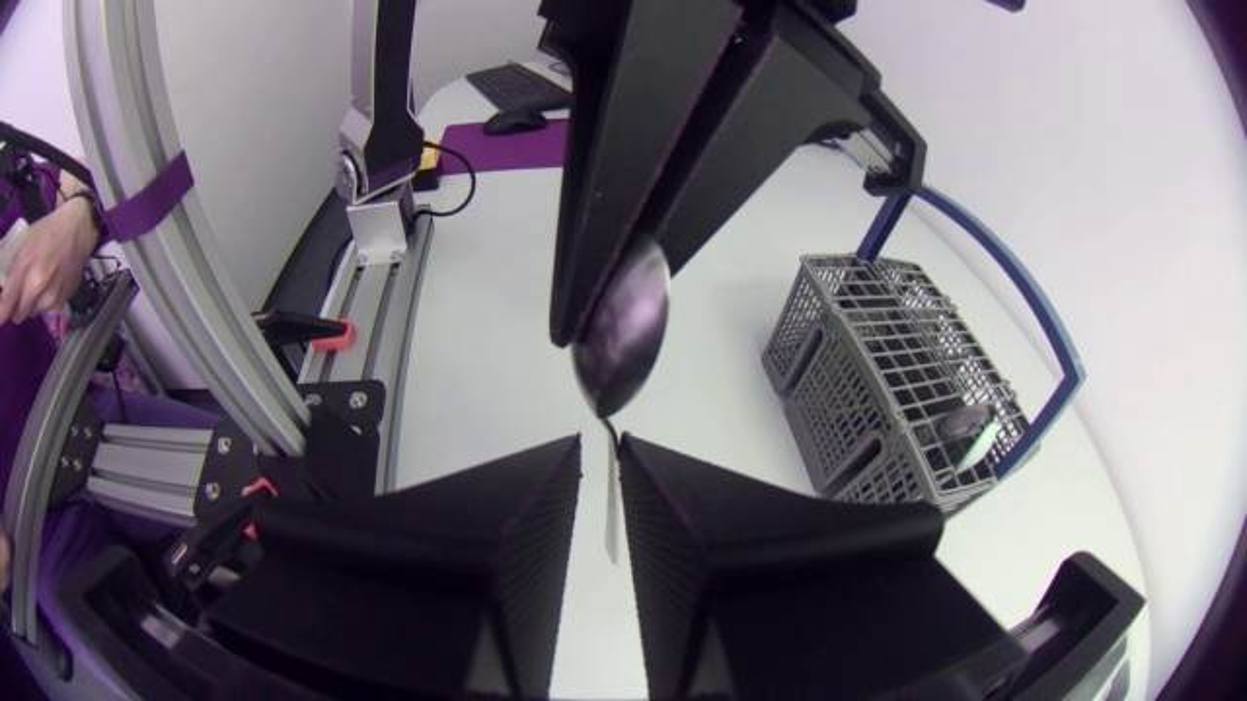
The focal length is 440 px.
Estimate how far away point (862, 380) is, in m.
0.26
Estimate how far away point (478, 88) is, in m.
1.01
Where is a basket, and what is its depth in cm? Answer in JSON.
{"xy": [897, 380], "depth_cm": 24.4}
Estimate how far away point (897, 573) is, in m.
0.04
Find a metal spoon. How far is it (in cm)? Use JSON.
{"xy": [624, 335], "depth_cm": 8.2}
